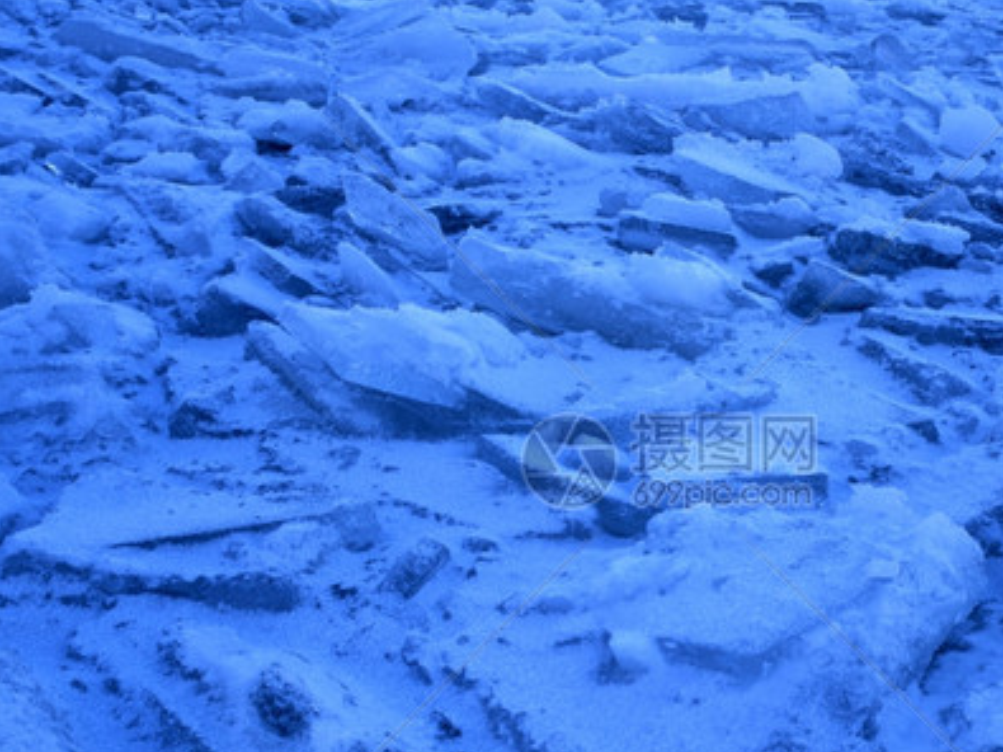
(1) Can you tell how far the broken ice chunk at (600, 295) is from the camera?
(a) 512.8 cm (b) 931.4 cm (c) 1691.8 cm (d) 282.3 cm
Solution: (d)
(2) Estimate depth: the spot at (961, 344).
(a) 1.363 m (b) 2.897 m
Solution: (b)
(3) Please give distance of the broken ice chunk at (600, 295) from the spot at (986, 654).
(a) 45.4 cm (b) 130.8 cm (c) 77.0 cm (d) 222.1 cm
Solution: (b)
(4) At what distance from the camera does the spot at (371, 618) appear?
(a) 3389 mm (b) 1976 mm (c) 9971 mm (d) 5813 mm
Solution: (b)
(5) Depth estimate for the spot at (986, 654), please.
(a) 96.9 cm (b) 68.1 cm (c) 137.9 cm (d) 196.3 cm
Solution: (d)
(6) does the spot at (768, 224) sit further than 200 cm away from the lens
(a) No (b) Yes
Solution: (b)
